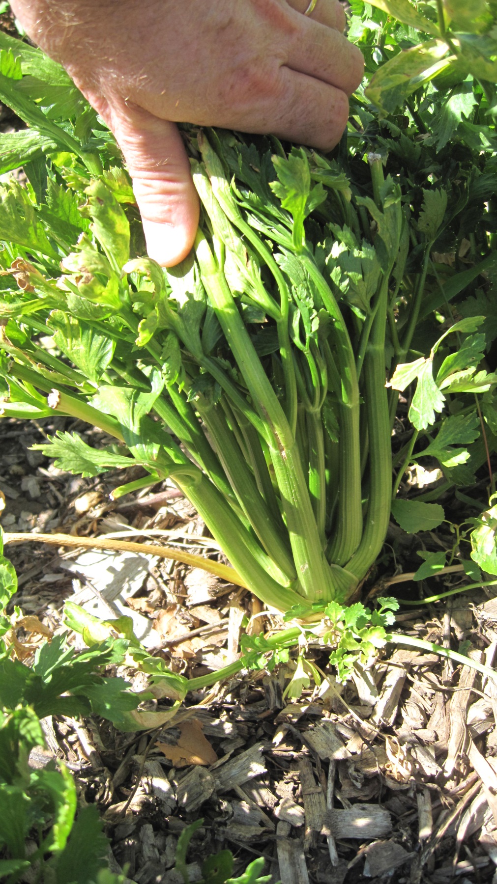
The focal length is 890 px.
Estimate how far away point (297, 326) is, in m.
0.404
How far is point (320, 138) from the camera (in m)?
0.433
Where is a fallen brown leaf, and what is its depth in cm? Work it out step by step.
Position in the image: (189, 746)
Edge pixels: (156, 744), (211, 746)
Span in the image = sqrt((211 - 156)**2 + (746 - 744)**2) = 55 px
True span ~ 2.9 cm
Depth = focal length * true span / span in the image = 890 * 2.9 / 55 = 46.9 cm
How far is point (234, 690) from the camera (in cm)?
48.8
